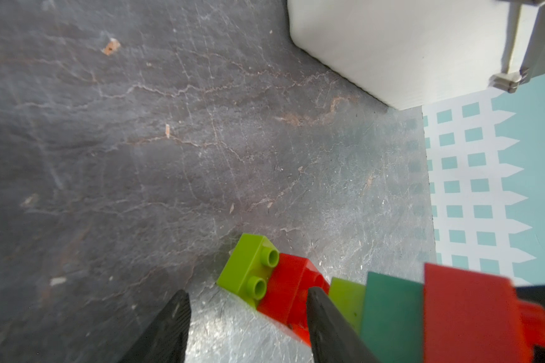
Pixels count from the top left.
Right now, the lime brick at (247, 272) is 14 millimetres from the gripper tips.
